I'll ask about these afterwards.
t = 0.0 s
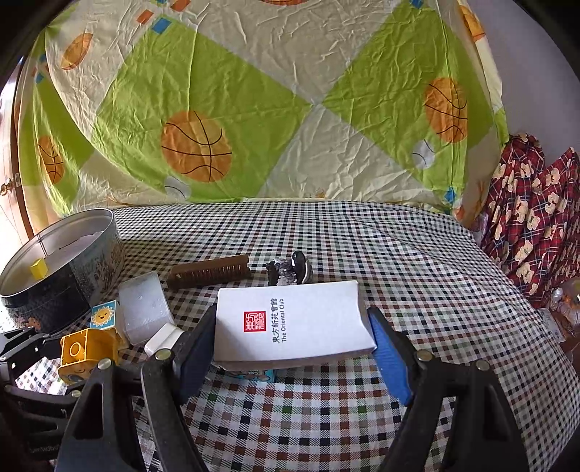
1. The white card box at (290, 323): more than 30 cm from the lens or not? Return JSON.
{"value": false}
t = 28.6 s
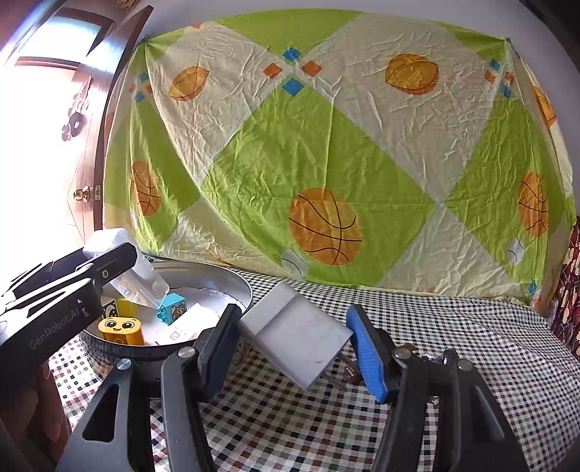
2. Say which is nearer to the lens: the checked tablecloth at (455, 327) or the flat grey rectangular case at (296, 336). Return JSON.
{"value": "flat grey rectangular case"}
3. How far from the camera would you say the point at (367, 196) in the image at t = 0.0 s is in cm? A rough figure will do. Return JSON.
{"value_cm": 46}
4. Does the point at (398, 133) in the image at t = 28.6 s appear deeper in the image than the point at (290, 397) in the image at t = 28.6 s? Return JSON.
{"value": true}
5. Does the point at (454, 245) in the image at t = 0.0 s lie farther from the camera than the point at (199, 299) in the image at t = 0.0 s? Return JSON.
{"value": true}
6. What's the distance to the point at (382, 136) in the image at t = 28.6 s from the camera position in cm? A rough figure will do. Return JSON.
{"value_cm": 40}
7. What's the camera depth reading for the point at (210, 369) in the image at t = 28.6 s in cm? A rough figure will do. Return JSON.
{"value_cm": 7}
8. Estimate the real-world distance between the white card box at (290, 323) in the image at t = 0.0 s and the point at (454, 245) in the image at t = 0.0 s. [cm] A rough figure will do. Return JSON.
{"value_cm": 40}
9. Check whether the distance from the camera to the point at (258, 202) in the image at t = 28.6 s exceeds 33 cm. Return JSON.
{"value": true}
